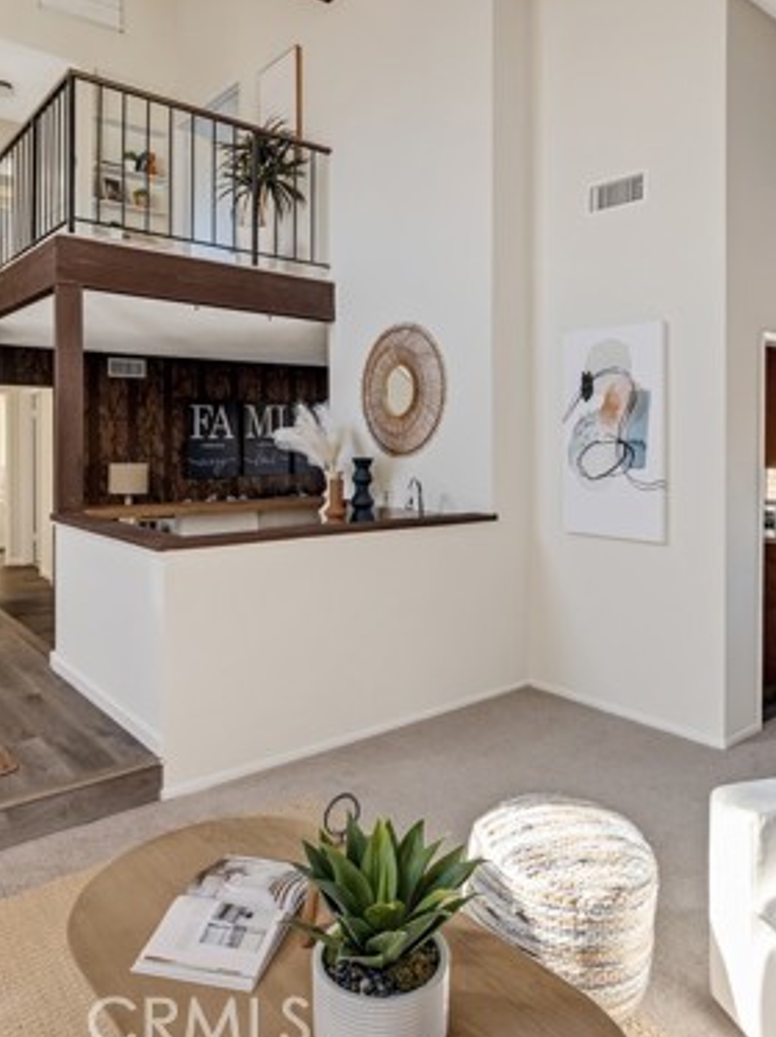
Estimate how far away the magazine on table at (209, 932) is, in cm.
163.8
